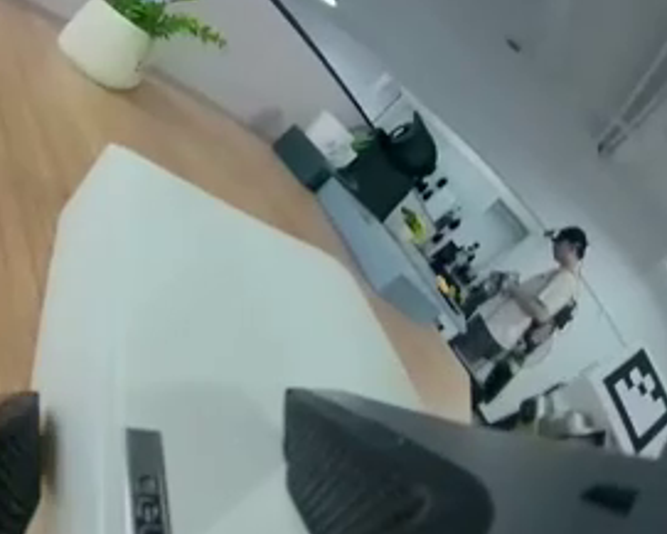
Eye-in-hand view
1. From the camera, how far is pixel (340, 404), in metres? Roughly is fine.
0.09 metres
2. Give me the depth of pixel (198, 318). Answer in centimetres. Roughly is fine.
11 centimetres
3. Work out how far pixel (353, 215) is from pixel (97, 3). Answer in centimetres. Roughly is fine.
64 centimetres
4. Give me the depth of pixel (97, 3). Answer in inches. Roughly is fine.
11 inches
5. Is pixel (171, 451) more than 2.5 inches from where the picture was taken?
yep
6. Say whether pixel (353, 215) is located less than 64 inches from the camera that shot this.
yep
